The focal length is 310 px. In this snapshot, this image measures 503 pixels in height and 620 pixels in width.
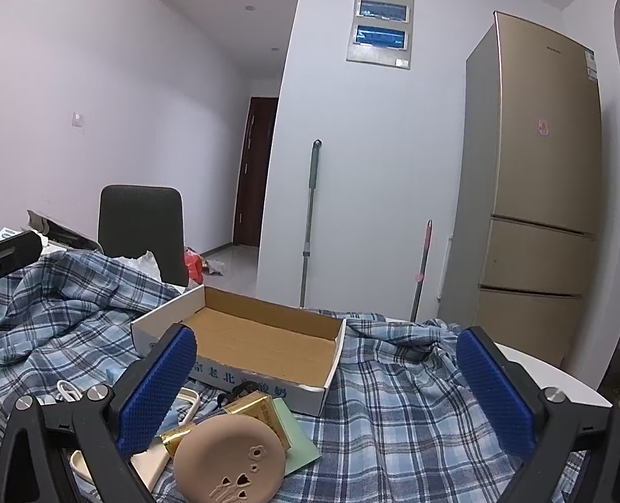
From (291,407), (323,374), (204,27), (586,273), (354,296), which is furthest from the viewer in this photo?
(204,27)

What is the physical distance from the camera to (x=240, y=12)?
205.8cm

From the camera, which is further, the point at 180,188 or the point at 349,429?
the point at 180,188

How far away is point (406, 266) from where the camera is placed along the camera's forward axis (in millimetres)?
1471

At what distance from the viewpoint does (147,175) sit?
2294 mm

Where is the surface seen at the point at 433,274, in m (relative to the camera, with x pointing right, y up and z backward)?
(0.612, -0.117, -1.458)

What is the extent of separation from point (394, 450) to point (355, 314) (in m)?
0.33

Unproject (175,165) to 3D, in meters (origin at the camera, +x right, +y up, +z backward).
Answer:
(-1.301, 0.813, -2.704)

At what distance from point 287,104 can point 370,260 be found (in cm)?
89.3

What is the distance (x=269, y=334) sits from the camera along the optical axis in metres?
0.45

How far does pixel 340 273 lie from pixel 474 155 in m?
0.84

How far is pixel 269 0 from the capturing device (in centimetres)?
184.2

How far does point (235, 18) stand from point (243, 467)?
3093 millimetres

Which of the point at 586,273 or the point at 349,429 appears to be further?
the point at 586,273

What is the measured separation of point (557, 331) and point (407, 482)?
1.18 metres

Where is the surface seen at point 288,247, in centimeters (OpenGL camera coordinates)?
(-11.0, 2.0, -155.4)

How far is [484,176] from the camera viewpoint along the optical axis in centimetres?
101.7

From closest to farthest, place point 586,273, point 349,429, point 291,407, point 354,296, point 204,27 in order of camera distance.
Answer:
point 349,429
point 291,407
point 586,273
point 354,296
point 204,27

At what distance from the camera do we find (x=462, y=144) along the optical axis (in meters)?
1.33

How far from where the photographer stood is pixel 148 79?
76.79 inches

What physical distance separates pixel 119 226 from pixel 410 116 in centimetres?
139.4

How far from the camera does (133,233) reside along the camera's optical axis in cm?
107.2

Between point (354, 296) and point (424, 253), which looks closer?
point (424, 253)
